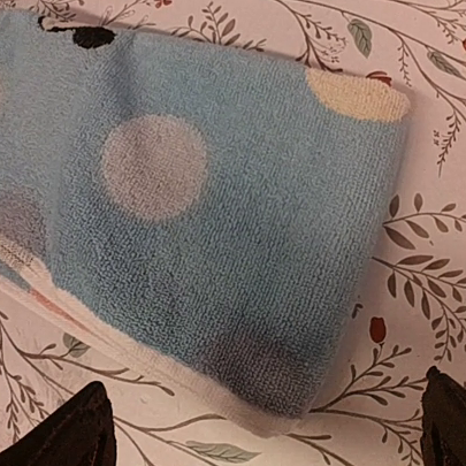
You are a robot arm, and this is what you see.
which way from the towel at <175, 195> are the jaws in the image, right or left?
=> Right.
moving the gripper 0.04 m forward: do the fingertips end up short of the towel at <175, 195>?
=> Yes.
Down or up — which way should the gripper shift in the frame to approach the towel at <175, 195>?
=> Up.
